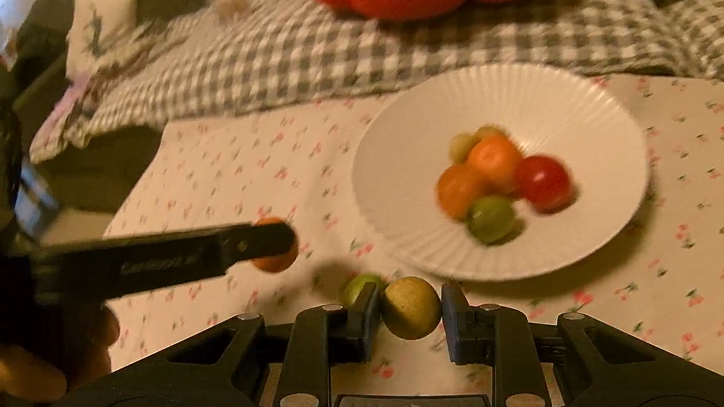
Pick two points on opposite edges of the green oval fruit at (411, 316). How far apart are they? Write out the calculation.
Actual size ≈ 2.1 cm
Edge pixels: (411, 276), (411, 339)
Size in pixels = 339 - 276 = 63 px
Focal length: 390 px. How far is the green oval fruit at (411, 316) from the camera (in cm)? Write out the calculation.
Depth = focal length × actual size / size in pixels = 390 × 2.1 / 63 = 13.0 cm
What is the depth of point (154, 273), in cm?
11.0
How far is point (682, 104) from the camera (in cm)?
27.9
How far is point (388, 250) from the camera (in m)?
0.273
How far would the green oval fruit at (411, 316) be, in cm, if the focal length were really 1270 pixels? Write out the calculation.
Depth = focal length × actual size / size in pixels = 1270 × 2.1 / 63 = 42.3 cm
